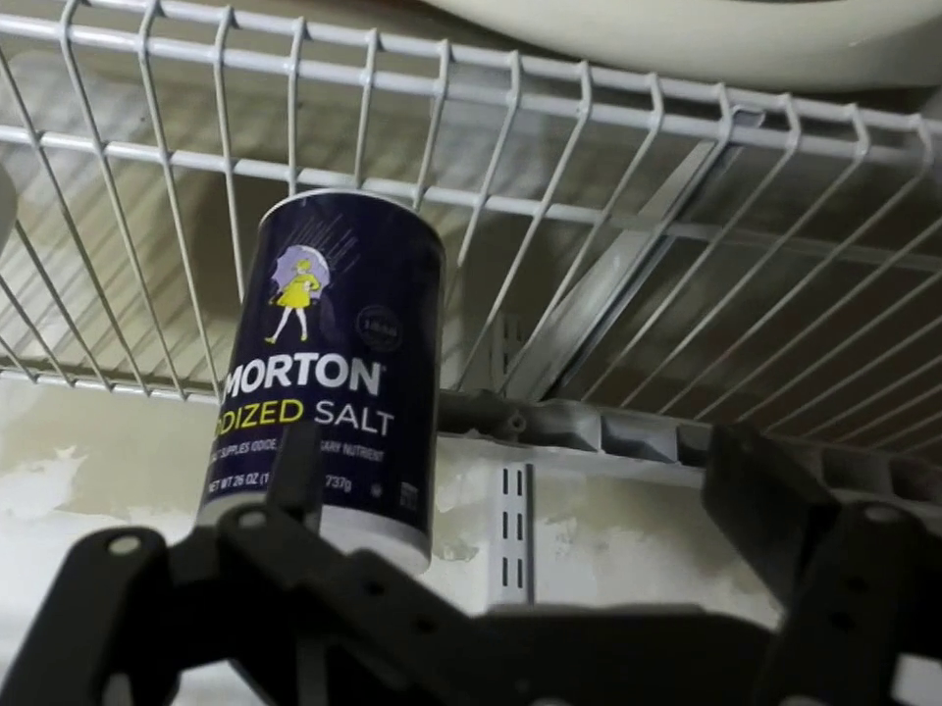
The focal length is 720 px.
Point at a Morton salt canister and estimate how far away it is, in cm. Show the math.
Location: (335, 349)
Edges: (233, 351), (437, 391)
Span in pixels = √((437 - 233)² + (391 - 351)²) = 208 px
True span ≈ 7.7 cm
Depth = focal length × true span / span in pixels = 720 × 7.7 / 208 = 26.7 cm
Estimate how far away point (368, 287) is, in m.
0.264
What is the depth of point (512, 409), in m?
0.436
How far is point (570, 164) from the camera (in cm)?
27.0
